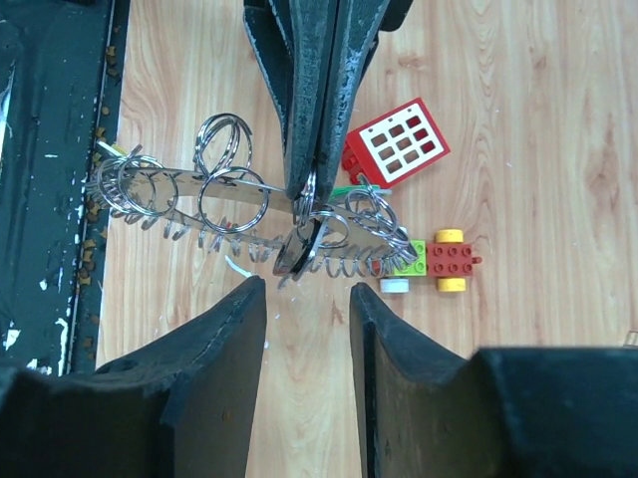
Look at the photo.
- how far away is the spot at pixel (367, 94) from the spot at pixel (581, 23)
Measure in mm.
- My estimate is 339 mm.
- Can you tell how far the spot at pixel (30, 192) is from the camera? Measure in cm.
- I'd say 34.3 cm.
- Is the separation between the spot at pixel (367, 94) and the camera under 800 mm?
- yes
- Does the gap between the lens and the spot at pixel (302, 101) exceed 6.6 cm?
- yes
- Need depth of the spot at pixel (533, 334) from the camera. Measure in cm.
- Approximately 46.8 cm.
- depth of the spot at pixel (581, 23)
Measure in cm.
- It's roughly 54.9 cm from the lens.
